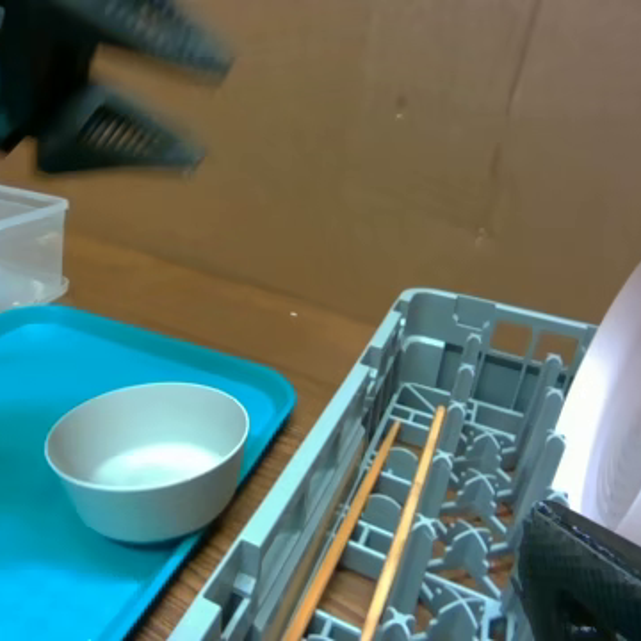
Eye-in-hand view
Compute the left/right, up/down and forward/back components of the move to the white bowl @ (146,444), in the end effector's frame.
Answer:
6.8 cm to the left, 17.6 cm down and 25.8 cm forward.
